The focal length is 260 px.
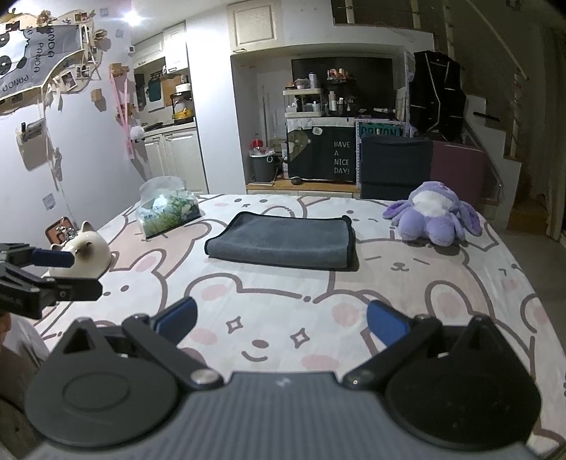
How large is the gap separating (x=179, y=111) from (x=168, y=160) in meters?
0.546

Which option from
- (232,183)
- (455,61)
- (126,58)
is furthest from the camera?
(232,183)

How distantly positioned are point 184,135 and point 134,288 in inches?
90.60

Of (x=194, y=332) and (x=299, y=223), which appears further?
(x=299, y=223)

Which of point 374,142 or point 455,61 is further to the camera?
point 455,61

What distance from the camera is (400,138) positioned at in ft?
3.821

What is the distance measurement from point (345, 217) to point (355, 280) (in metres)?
0.241

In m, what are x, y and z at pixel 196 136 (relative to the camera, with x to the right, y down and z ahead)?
(-0.840, -1.011, 2.326)

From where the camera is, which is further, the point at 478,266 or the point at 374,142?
the point at 374,142

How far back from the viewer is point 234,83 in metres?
1.986

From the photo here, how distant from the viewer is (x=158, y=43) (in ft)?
6.289

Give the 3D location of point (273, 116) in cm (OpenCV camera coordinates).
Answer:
(-9.6, -127.2, 248.3)

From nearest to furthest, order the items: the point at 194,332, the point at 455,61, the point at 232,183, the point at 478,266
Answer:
the point at 194,332, the point at 478,266, the point at 455,61, the point at 232,183

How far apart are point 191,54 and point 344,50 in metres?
1.377

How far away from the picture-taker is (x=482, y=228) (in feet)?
1.812

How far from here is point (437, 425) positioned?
0.116ft

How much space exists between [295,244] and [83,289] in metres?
0.424

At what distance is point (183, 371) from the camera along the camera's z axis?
0.059 m

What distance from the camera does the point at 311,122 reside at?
2087 mm

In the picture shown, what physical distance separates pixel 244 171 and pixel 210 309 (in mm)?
2150

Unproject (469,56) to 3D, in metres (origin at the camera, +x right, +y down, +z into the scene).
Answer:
(1.498, -1.483, 1.303)

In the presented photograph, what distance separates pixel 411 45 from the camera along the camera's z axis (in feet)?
4.618

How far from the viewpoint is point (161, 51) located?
77.14 inches
